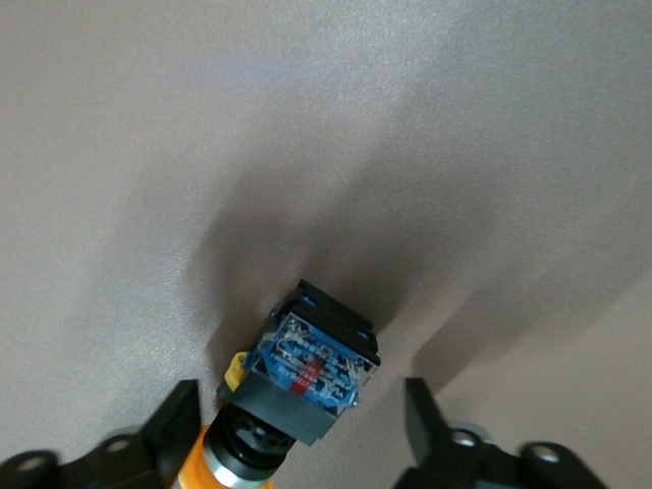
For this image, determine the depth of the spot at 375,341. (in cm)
13.4 centimetres.
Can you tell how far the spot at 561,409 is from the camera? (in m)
0.153 metres.
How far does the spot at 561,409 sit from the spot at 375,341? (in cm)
8.4 centimetres.
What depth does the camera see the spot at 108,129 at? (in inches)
5.2 inches.
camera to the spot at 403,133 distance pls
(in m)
0.127 metres.
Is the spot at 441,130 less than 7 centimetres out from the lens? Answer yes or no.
No.
